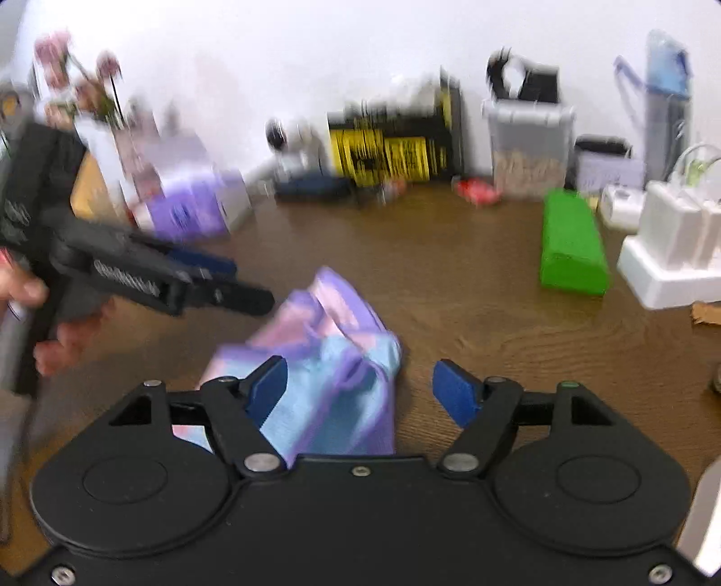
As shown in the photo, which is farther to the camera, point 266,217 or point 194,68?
point 194,68

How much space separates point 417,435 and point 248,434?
13.0cm

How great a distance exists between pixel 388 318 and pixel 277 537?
220 mm

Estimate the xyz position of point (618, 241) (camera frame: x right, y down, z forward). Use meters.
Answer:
(0.273, -0.046, 0.281)

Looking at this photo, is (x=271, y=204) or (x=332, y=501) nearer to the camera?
(x=332, y=501)

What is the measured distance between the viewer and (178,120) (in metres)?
0.720

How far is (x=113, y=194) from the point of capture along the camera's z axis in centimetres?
62.2

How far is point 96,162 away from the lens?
1.919ft

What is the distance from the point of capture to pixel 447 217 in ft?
1.239

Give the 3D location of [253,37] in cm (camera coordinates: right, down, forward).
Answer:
(-21.1, -48.4, 50.3)

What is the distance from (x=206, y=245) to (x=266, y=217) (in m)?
0.097

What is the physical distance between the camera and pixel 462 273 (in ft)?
0.938

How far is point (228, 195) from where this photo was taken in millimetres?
448

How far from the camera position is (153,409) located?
6.8 cm

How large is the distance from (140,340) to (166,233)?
227mm

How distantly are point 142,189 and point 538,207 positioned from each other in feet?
2.836

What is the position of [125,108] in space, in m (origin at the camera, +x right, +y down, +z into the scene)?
(-0.594, -0.444, 0.607)

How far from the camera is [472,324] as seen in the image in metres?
0.233

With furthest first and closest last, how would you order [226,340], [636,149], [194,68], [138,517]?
[194,68] > [636,149] > [226,340] > [138,517]

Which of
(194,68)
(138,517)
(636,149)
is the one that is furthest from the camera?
(194,68)

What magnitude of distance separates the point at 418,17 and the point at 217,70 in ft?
1.489

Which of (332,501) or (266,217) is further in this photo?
(266,217)

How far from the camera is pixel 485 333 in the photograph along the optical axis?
22.3 centimetres
